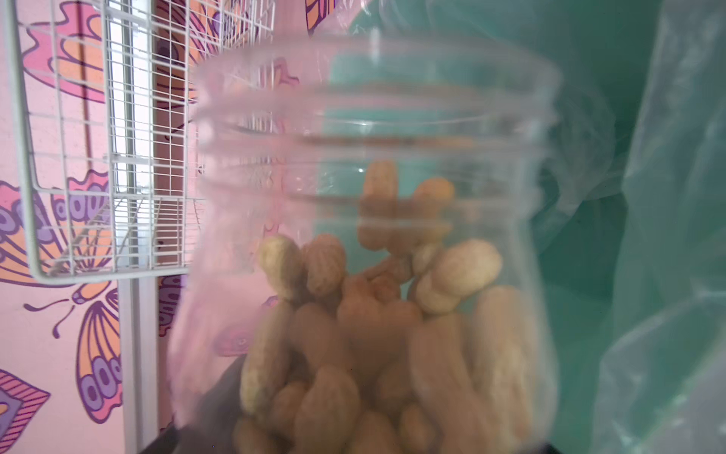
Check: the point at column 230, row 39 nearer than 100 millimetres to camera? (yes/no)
No.
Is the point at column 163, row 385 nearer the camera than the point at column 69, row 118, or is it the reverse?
The point at column 69, row 118.
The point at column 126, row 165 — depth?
About 231 millimetres.
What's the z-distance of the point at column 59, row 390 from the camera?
About 284 millimetres.
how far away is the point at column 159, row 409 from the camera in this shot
About 311 millimetres.
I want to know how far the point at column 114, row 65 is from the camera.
About 210 millimetres.
